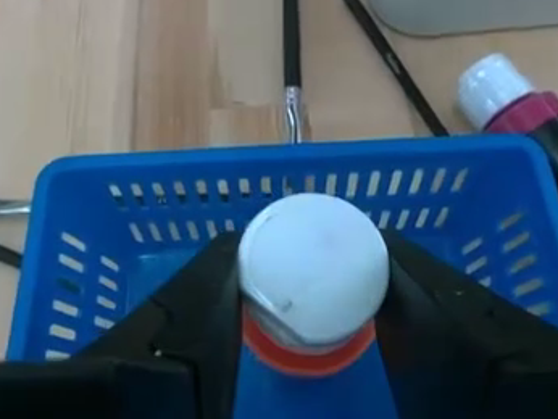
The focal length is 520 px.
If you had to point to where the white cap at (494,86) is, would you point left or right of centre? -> Right
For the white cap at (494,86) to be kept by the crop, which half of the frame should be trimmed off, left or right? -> Left
